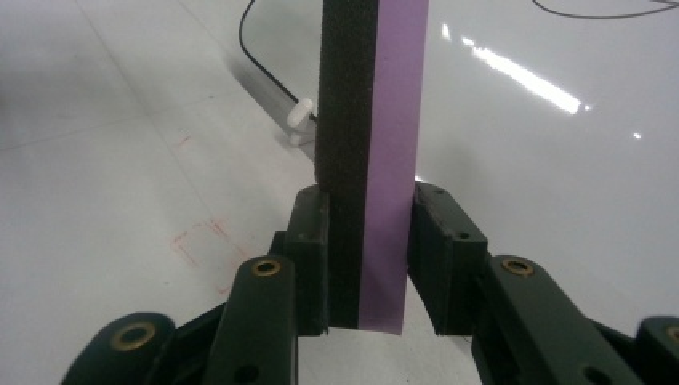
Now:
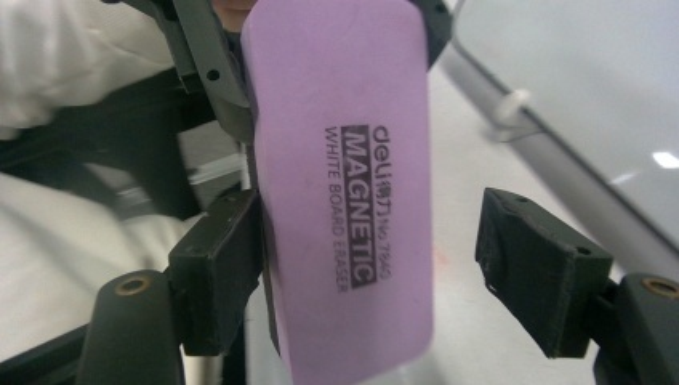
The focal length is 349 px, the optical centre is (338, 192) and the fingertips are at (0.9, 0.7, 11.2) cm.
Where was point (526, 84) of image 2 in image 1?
[308, 94]
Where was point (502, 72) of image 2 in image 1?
[288, 82]
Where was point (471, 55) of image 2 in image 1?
[259, 63]
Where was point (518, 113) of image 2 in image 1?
[307, 119]
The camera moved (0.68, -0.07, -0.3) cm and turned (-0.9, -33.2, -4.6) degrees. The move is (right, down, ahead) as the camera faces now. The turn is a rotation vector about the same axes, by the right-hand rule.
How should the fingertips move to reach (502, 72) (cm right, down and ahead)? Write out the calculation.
In image 1: (288, 82)
Lens distortion: small, but the parallax is too slight for a reliable depth
Estimated depth ≈ 23.3 cm
Right of the camera = (x - centre x) × depth / focal length = (502 - 338) × 23.3 / 349 = 10.9 cm
Down from the camera = (y - centre y) × depth / focal length = (72 - 192) × 23.3 / 349 = -8.0 cm
From the fingertips = (right, down, depth) - fingertips = (10.9, -8.0, 23.3) - (0.9, 0.7, 11.2) = (10.0, -8.7, 12.1) cm
Between the fingers? no
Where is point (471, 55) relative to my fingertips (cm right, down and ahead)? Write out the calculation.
In image 1: (259, 63)
Lens distortion: small, but the parallax is too slight for a reliable depth
Estimated depth ≈ 26.1 cm
Right of the camera = (x - centre x) × depth / focal length = (471 - 338) × 26.1 / 349 = 9.9 cm
Down from the camera = (y - centre y) × depth / focal length = (55 - 192) × 26.1 / 349 = -10.2 cm
From the fingertips = (right, down, depth) - fingertips = (9.9, -10.2, 26.1) - (0.9, 0.7, 11.2) = (9.0, -10.9, 14.9) cm
Between the fingers? no
